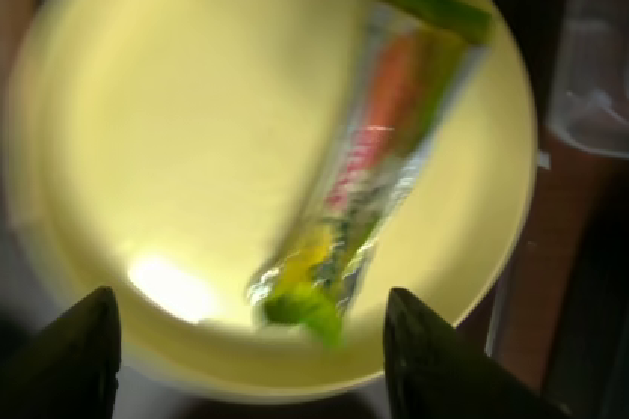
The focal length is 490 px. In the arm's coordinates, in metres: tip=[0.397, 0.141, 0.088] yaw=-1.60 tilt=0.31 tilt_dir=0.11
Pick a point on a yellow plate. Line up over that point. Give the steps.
Yellow plate: pixel (178, 95)
Going straight down, the gripper lands at: (257, 215)
Offset right in the image ≈ -0.029 m
Offset up in the image ≈ 0.045 m
Image right, in the arm's axes = (cos(yaw), sin(yaw)) = (cos(-1.60), sin(-1.60)) = (-0.029, -1.000)
Image up, in the arm's axes = (-sin(yaw), cos(yaw)) = (1.000, -0.029)
Move = offset right * image right + offset up * image up = -0.029 * (-0.029, -1.000) + 0.045 * (1.000, -0.029) = (0.046, 0.028) m
New position = tip + move = (0.397, 0.141) + (0.046, 0.028) = (0.443, 0.169) m
Distance to move = sqrt(0.046^2 + 0.028^2) = 0.054 m
Lined up already (within 0.02 m)? 0.054 >= 0.02, so no
